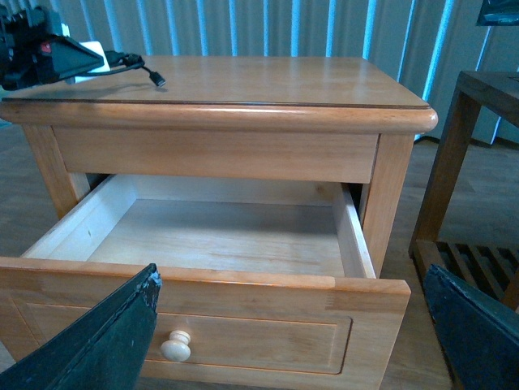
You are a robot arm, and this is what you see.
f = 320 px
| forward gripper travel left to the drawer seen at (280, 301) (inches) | 4.0 |
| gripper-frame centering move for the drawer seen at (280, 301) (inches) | 0.3 right; 4.9 down |
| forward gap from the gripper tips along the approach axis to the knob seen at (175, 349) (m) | 0.092 |
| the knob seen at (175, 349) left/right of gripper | left |
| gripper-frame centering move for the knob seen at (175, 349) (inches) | 3.1 left; 6.7 down |
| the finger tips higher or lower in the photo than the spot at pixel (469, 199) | lower |
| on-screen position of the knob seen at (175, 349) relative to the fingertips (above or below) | below |
